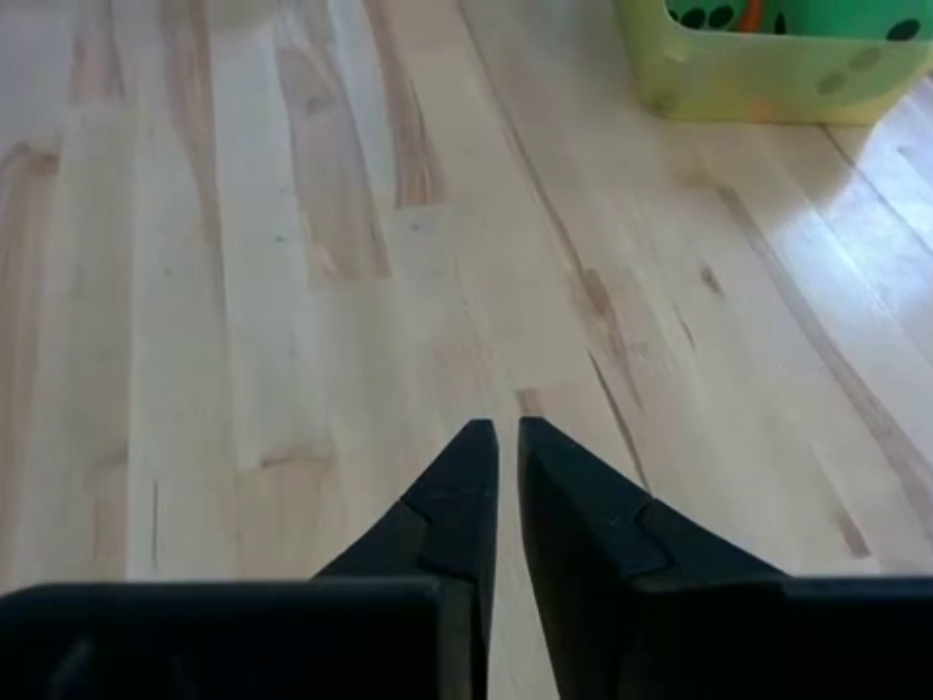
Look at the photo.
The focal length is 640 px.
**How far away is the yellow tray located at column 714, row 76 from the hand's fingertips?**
0.367 m.

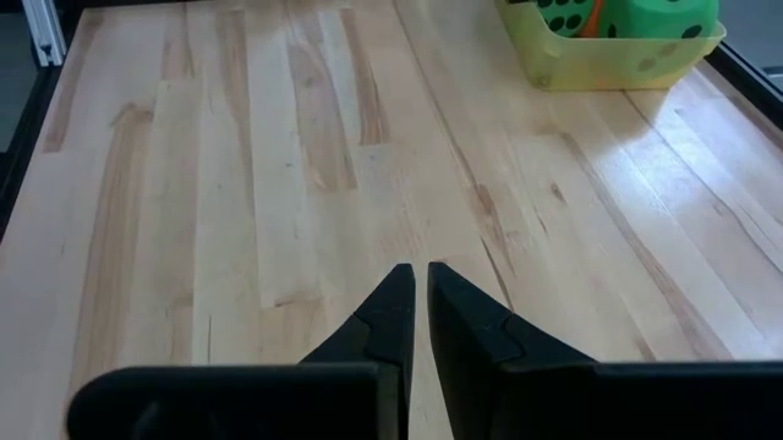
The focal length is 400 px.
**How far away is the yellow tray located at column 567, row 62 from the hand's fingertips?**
0.371 m.

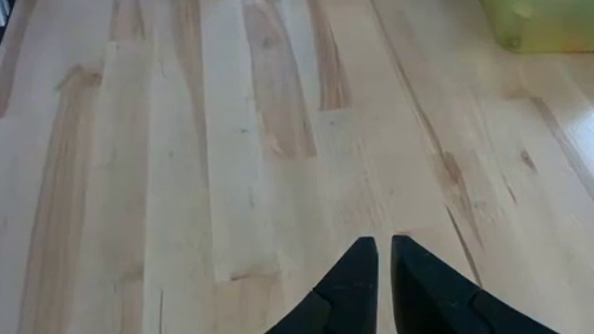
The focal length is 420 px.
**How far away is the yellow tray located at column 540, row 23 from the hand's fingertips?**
0.371 m.

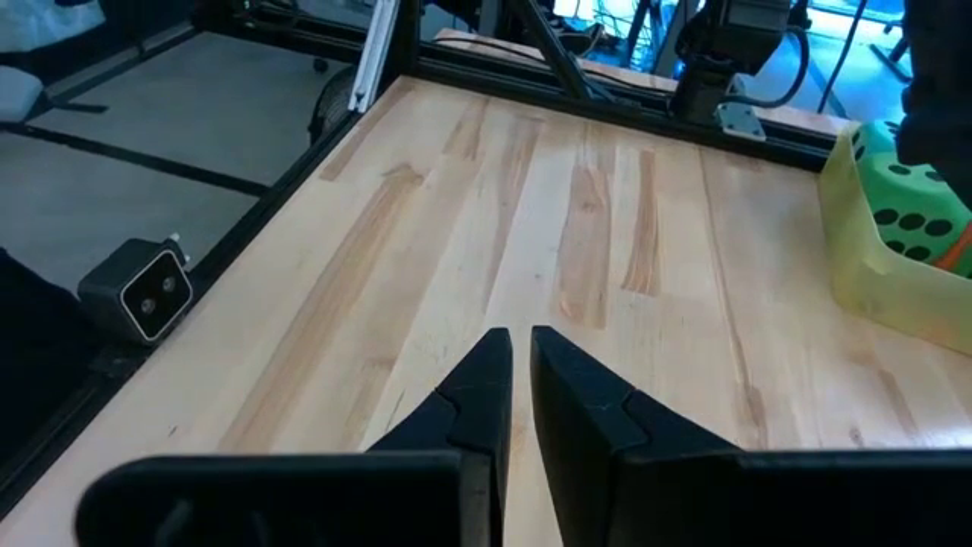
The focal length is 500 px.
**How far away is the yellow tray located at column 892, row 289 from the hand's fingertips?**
0.414 m.

